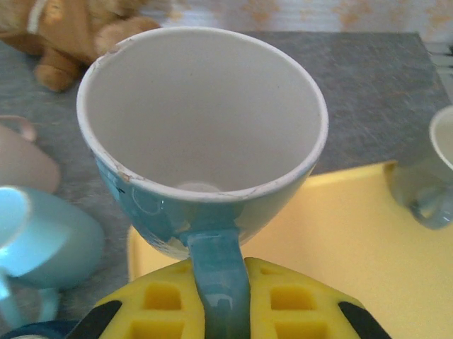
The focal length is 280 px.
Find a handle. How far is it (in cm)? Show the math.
Position in the image: (27, 130)
Endpoints: (9, 115), (36, 137)
Size in pixels = √((36 − 9)² + (137 − 115)²) = 35 px
Real size ≈ 4.1 cm
Distance = focal length × real size / size in pixels = 280 × 4.1 / 35 = 32.8 cm
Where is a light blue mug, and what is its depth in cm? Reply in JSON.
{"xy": [203, 123], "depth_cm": 14.5}
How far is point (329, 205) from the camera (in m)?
0.311
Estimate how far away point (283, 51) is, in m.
0.442
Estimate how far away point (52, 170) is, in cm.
32.5
